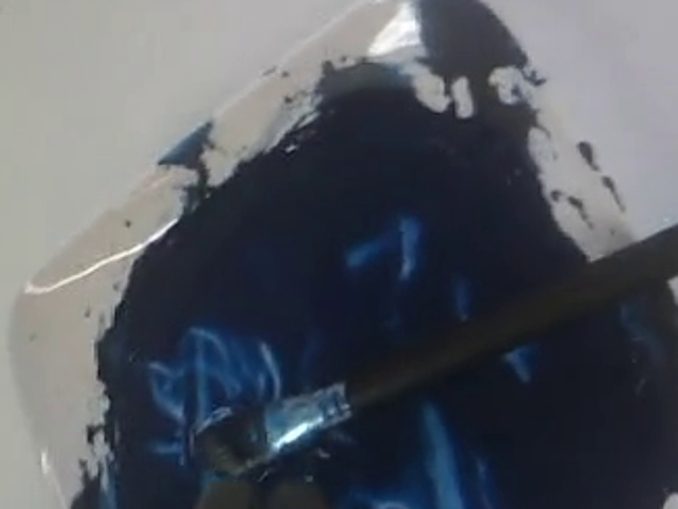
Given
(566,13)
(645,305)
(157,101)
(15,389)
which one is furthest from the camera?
(15,389)

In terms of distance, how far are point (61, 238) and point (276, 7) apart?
135mm

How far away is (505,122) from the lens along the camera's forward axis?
28.8 cm

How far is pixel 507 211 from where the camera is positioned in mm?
289

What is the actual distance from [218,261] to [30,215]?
0.394 feet

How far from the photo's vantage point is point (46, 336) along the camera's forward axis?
38.7cm

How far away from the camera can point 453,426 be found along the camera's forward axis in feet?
0.977

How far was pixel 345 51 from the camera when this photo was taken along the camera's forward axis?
12.94 inches

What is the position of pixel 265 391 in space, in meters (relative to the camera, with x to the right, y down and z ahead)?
(-0.024, 0.046, 0.340)

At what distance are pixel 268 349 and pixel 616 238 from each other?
122mm

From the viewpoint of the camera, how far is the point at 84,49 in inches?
16.38

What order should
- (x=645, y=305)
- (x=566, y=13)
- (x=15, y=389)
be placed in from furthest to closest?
1. (x=15, y=389)
2. (x=566, y=13)
3. (x=645, y=305)

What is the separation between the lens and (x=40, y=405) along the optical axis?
40.9 centimetres

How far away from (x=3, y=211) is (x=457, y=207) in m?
0.231

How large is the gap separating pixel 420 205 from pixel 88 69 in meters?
0.175

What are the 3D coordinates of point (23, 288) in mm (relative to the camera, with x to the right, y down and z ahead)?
(-134, 15, 428)

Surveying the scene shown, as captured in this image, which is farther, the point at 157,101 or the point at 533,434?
the point at 157,101

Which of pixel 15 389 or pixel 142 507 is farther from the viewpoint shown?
pixel 15 389

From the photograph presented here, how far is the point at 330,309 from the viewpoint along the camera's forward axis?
1.068ft

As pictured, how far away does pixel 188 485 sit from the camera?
35.9 centimetres

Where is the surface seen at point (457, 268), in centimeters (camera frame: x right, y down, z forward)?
(3.4, 0.4, 29.9)

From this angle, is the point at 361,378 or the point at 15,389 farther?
the point at 15,389
